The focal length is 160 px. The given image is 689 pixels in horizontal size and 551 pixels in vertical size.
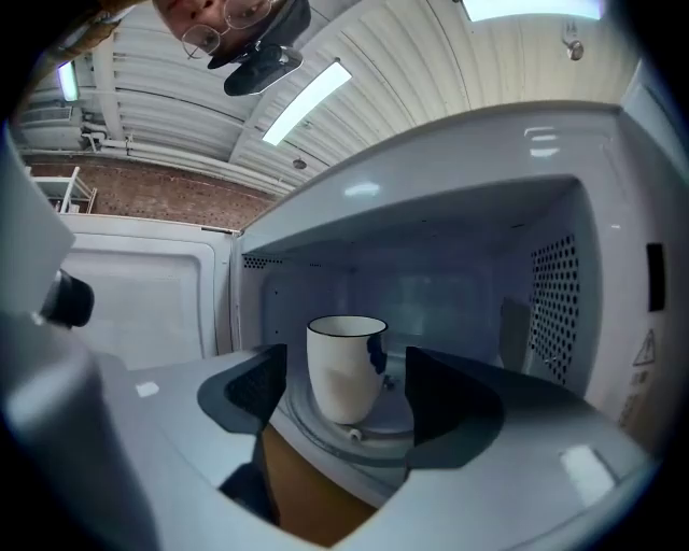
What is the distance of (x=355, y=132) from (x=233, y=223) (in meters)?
2.300

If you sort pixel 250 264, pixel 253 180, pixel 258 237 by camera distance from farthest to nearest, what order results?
pixel 253 180
pixel 250 264
pixel 258 237

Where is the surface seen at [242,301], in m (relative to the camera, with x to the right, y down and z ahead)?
(-0.143, 0.040, 0.203)

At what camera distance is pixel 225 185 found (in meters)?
2.131

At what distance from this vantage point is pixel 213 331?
0.569ft

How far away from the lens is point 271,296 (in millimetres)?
234

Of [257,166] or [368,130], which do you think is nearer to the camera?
[368,130]

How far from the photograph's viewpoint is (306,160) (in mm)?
2385

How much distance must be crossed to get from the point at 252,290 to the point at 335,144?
2.673 meters

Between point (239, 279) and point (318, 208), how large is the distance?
0.167 meters

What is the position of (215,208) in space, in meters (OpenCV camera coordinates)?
(-2.031, -1.018, 2.052)

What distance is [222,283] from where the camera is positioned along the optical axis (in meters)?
0.186

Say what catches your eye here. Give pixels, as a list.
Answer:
- perforated metal wall (554, 292)
- ridged round turntable (377, 425)

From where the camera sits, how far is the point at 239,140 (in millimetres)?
1547

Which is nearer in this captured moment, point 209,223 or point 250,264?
point 250,264

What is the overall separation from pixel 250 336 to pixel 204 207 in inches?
112.62

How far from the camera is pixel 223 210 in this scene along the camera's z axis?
2.143 m

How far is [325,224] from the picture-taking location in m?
0.104
